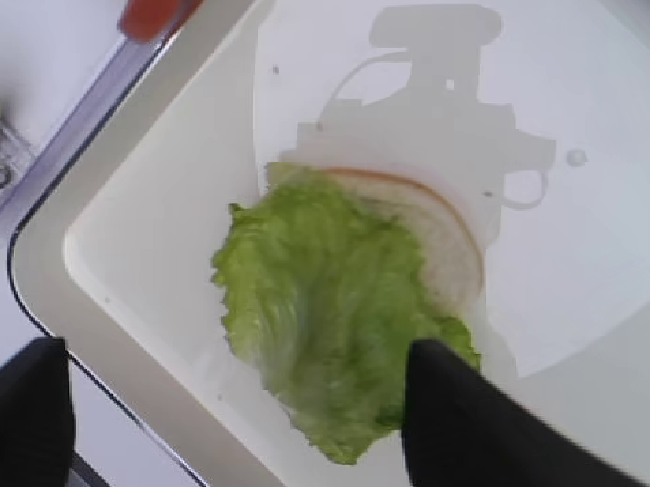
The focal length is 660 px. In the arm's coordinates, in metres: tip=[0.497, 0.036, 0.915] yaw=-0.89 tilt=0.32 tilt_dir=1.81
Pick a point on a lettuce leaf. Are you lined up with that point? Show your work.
Lettuce leaf: pixel (327, 305)
Going straight down, the gripper lands at: (327, 234)
Offset right in the image ≈ 0.001 m
Offset up in the image ≈ -0.023 m
Image right, in the arm's axes = (cos(yaw), sin(yaw)) = (cos(-0.89), sin(-0.89)) = (0.629, -0.777)
Image up, in the arm's axes = (-sin(yaw), cos(yaw)) = (0.777, 0.629)
Move = offset right × image right + offset up × image up = 0.001 × (0.629, -0.777) + (-0.023) × (0.777, 0.629) = (-0.017, -0.015) m
Target = tip + move = (0.497, 0.036) + (-0.017, -0.015) = (0.480, 0.021) m
Distance to move = √((-0.017)² + (-0.015)²) = 0.023 m
Lined up (within 0.02 m)? 0.023 ≥ 0.02, so no
